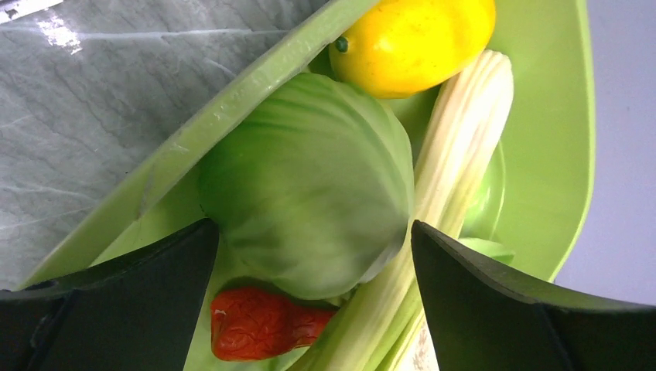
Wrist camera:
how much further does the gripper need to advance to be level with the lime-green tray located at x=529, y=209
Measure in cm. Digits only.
9.2

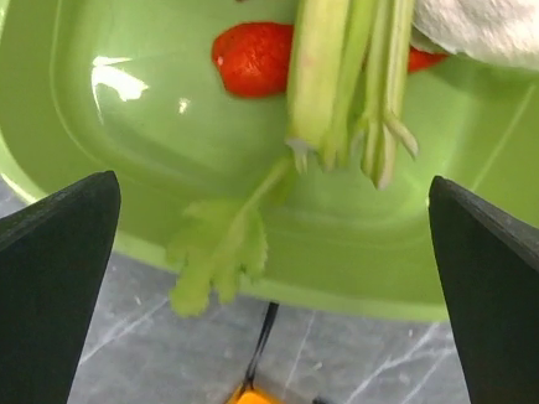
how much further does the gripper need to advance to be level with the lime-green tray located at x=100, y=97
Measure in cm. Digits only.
10.5

